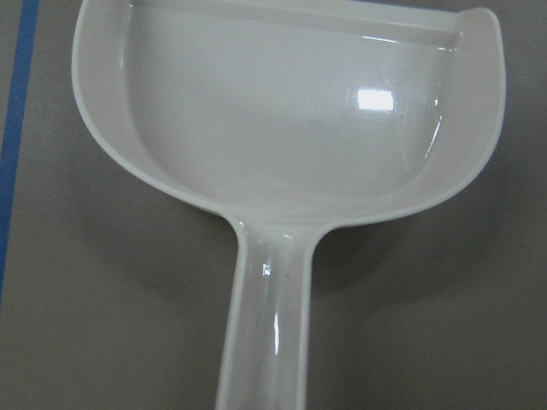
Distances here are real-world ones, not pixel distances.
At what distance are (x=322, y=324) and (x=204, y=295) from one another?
2.65 inches

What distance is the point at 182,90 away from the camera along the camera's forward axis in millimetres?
242

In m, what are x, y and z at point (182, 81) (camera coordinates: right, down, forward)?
(-0.056, -0.077, 0.243)

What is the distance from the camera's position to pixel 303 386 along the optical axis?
14.7cm

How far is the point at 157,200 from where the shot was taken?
0.753ft

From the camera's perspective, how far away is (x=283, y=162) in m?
0.236

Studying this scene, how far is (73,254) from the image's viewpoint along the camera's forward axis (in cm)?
22.1

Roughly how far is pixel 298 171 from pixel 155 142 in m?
0.086

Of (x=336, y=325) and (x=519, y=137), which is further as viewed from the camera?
(x=519, y=137)

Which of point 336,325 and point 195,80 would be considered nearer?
point 336,325

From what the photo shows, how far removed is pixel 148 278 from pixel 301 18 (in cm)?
18.6

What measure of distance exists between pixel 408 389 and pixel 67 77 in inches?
10.57

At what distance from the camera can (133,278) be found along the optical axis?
0.220m

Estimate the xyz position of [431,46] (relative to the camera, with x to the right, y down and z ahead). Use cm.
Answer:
(10.2, -10.4, 25.7)

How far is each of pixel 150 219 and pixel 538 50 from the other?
272 mm

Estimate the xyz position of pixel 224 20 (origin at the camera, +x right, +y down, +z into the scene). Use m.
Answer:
(-0.031, -0.118, 0.252)

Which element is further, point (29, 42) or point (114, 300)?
point (29, 42)

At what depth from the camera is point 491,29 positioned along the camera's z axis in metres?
0.233

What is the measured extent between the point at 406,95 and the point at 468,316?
13.7 cm

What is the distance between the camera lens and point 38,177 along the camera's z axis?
229 millimetres

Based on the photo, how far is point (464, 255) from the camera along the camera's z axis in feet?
0.763
